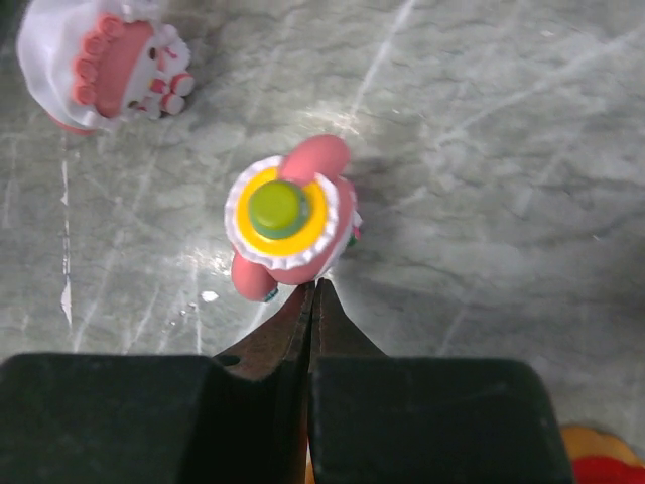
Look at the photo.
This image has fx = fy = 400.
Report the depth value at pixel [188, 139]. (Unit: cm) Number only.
17.7
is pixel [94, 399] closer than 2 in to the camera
yes
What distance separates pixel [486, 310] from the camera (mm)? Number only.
155
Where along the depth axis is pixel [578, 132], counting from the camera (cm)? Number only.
13.8
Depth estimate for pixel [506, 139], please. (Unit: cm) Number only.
14.4
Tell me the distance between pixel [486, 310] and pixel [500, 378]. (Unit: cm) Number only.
13.2
